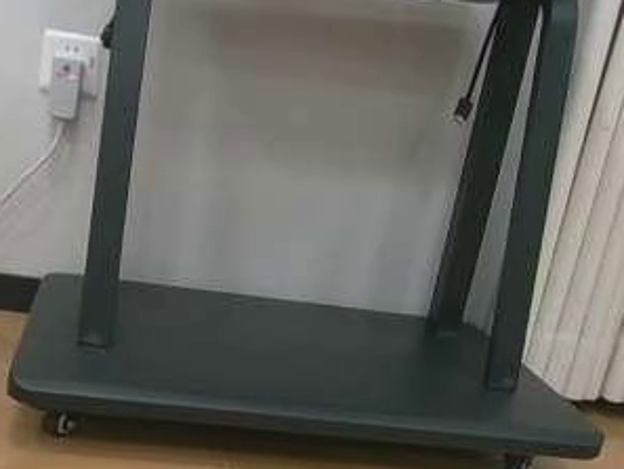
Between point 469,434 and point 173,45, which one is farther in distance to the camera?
point 173,45

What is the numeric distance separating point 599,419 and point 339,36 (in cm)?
70.4

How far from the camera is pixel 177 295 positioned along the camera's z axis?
4.032 ft

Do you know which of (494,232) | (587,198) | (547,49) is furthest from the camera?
(494,232)

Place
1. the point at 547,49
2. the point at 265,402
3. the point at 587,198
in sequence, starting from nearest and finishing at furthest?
the point at 265,402, the point at 547,49, the point at 587,198

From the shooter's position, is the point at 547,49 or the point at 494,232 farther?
the point at 494,232

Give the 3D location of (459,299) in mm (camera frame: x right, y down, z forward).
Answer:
(218, 101, 1272)

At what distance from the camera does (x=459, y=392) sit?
1.04 meters

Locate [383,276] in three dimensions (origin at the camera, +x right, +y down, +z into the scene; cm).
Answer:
(11.4, 7.1, 137.0)

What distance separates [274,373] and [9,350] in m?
0.40

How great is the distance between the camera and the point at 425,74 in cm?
131.2

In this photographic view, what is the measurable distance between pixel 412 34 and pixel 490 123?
7.43 inches

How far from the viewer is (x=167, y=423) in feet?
3.23

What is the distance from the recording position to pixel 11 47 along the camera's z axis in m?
1.20

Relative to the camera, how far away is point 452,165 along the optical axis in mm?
1350

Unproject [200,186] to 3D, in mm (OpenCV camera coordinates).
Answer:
(-174, -74, 1287)

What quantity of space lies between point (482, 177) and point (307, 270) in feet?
1.00

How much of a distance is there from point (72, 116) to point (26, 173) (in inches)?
4.73

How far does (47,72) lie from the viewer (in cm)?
120.9

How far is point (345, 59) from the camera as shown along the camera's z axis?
1285 millimetres

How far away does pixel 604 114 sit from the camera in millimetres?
1212

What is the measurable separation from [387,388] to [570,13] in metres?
0.51

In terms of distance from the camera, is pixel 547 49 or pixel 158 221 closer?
pixel 547 49
